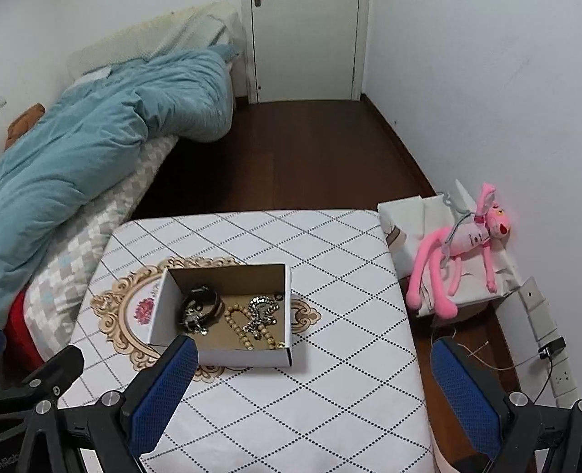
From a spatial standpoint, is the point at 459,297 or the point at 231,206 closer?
the point at 459,297

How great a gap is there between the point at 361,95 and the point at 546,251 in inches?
80.60

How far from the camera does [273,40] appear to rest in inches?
69.47

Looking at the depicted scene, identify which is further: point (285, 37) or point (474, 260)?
point (285, 37)

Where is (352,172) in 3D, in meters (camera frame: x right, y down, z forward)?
(0.313, -0.338, 1.412)

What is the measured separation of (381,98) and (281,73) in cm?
82.3

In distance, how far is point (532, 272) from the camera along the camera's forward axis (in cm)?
54.9

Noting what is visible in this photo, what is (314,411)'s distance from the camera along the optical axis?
297mm

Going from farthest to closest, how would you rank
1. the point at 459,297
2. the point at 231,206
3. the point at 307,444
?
1. the point at 231,206
2. the point at 459,297
3. the point at 307,444

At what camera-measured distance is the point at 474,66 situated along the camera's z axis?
674 mm

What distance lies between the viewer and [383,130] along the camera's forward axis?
1750mm

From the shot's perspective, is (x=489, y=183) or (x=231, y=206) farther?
(x=231, y=206)

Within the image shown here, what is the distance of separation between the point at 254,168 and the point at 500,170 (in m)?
1.162

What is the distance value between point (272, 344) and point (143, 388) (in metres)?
0.304

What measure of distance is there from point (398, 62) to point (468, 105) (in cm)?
77.6

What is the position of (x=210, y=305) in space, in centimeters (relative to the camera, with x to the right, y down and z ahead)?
(-12.4, 10.3, 40.7)

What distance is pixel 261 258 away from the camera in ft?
1.541

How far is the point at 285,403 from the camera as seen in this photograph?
306 millimetres

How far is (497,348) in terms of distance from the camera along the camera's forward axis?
67.4cm

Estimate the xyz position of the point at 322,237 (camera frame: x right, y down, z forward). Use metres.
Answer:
(0.056, 0.002, 0.495)

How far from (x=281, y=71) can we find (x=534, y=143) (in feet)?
6.426

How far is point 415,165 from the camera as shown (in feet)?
4.326

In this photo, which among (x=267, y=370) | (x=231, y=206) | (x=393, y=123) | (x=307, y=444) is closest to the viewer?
(x=307, y=444)
